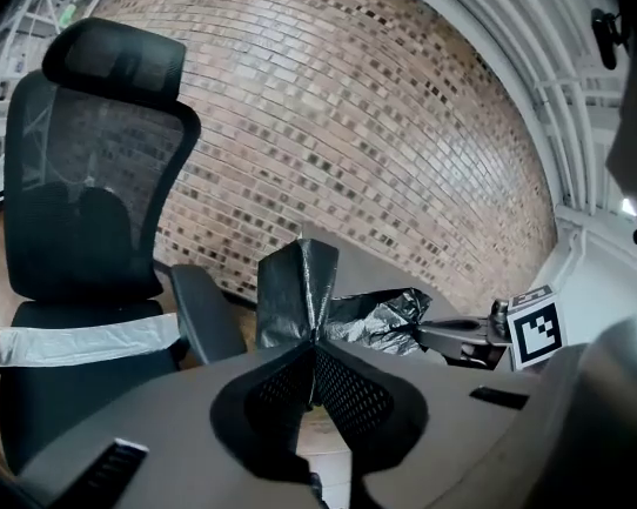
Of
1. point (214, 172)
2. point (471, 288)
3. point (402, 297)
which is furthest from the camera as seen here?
point (471, 288)

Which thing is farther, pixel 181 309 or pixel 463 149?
pixel 463 149

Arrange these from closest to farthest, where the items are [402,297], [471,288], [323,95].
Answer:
[402,297] < [323,95] < [471,288]

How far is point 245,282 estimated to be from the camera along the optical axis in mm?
1070

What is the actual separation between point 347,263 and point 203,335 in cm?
54.0

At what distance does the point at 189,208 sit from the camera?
0.828 meters

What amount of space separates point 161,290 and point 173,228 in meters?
0.617

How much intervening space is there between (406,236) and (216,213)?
3.645 ft

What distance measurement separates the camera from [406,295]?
22.3 cm

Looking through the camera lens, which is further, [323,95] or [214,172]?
[214,172]

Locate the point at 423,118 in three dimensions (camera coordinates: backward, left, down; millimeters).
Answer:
(-720, -568, -730)

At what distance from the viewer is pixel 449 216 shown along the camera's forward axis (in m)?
0.997

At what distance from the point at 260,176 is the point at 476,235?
1.547 metres

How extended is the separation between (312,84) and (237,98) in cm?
35.6

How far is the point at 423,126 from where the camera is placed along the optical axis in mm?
742

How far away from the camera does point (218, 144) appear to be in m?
0.707

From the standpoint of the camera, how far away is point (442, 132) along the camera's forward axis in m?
0.756

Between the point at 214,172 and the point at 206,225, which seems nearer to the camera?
the point at 214,172

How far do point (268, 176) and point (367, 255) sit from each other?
658 mm

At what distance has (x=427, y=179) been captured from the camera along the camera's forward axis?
878 mm

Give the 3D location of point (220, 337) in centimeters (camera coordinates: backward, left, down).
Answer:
(-23.6, 14.9, 12.8)

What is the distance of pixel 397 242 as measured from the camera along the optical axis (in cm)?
104.5

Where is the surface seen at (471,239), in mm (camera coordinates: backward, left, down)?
(-1098, -1167, -108)
